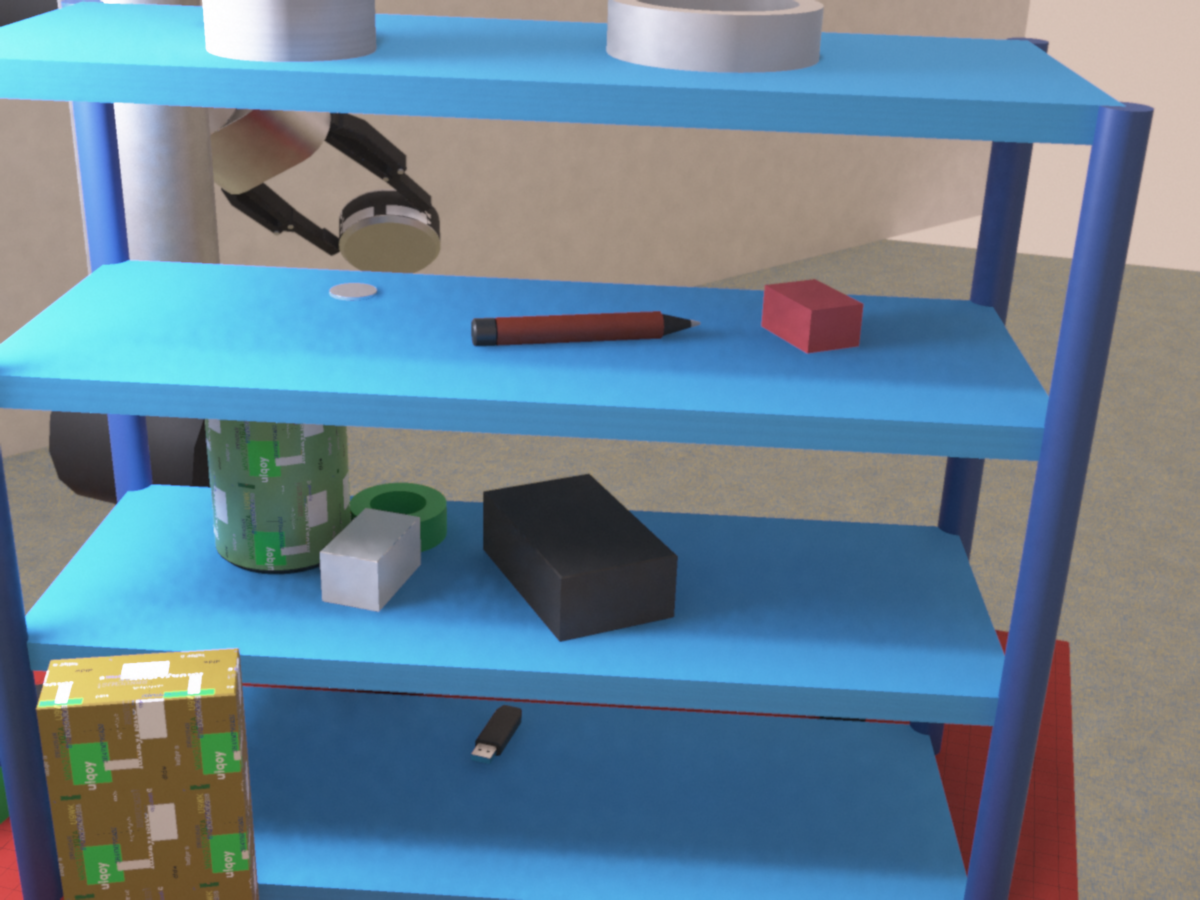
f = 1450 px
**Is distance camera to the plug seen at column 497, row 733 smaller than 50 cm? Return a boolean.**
False

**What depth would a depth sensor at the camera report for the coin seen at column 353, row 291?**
77.5 cm.

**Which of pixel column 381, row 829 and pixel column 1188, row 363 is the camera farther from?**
Pixel column 1188, row 363.

